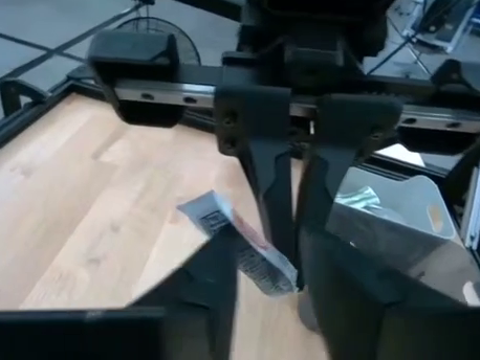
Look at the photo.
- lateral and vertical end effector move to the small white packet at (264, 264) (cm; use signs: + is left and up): (0.0, -1.1)
